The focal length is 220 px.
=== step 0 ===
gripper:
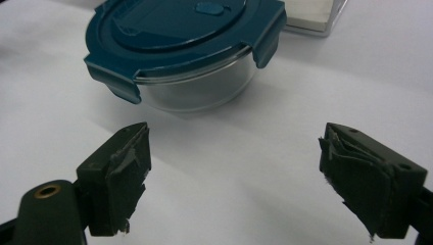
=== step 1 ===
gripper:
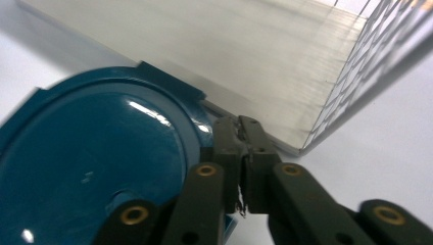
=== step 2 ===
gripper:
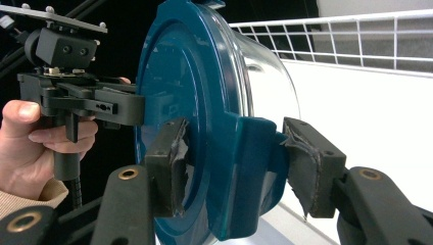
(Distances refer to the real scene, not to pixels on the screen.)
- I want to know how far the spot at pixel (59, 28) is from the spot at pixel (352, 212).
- 264 mm
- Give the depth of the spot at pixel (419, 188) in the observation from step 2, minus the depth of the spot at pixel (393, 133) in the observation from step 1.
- 96 mm
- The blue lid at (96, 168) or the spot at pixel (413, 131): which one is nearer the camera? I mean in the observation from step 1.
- The blue lid at (96, 168)
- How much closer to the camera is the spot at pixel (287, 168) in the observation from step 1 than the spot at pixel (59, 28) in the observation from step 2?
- 135 mm
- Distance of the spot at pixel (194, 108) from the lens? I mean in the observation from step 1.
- 131 mm
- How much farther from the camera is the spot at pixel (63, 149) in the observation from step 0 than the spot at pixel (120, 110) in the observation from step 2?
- 31 mm
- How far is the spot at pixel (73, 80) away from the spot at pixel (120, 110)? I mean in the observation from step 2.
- 86 mm
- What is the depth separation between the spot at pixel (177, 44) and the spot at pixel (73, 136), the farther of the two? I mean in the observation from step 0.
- 62 mm
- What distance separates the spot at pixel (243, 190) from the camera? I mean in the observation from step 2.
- 79 mm
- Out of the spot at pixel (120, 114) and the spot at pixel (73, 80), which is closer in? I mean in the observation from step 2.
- The spot at pixel (120, 114)
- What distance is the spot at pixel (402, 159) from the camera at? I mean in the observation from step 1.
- 177 mm
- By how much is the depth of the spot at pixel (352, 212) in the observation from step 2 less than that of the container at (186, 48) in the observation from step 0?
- 80 mm
